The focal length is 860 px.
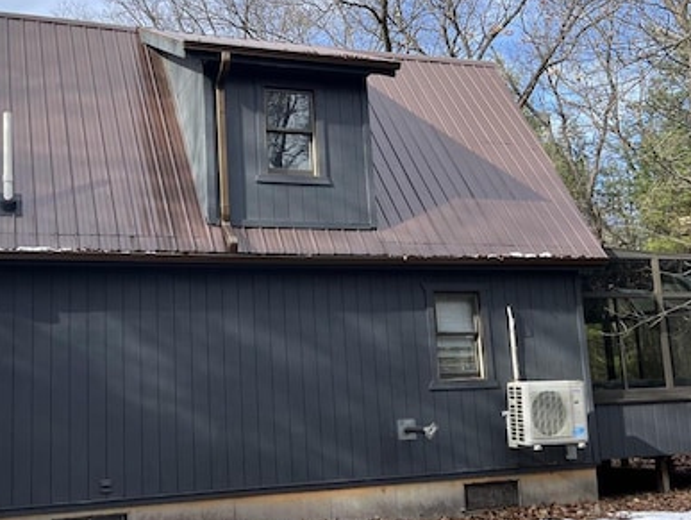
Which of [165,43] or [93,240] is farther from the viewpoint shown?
[165,43]

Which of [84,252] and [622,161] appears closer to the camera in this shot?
[84,252]

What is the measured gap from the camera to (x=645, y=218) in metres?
24.0

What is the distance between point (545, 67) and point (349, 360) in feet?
49.4

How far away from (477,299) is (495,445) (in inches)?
65.9

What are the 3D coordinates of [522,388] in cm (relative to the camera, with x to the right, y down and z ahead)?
(193, 141, 957)

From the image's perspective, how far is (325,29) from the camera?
932 inches

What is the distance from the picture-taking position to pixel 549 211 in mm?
10896

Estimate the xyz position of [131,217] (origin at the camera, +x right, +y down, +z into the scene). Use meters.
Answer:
(-2.21, -0.44, 8.68)

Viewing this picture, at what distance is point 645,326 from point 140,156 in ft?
21.9

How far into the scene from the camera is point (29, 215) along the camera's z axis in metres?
8.24

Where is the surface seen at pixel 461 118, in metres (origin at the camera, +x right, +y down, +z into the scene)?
(1.59, -1.95, 11.98)

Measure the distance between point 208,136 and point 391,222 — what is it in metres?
2.33

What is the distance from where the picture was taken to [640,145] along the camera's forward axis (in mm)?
20898

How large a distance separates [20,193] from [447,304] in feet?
16.0

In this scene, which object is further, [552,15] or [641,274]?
[552,15]

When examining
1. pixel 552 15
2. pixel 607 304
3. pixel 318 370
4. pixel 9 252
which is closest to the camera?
pixel 9 252

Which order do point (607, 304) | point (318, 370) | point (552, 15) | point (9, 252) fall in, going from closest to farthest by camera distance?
1. point (9, 252)
2. point (318, 370)
3. point (607, 304)
4. point (552, 15)

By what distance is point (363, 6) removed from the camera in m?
22.6

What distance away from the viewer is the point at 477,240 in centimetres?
1007

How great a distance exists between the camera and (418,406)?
9.52m

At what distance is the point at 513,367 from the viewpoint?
1001cm

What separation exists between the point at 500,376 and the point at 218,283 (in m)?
3.46
